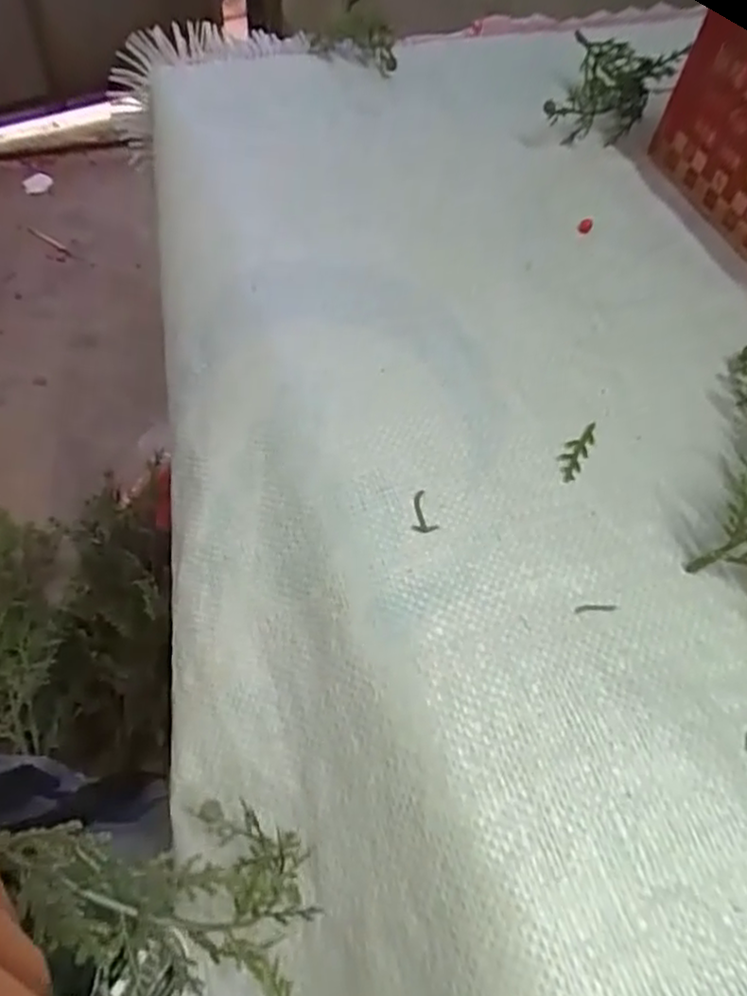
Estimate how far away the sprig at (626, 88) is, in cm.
40.3
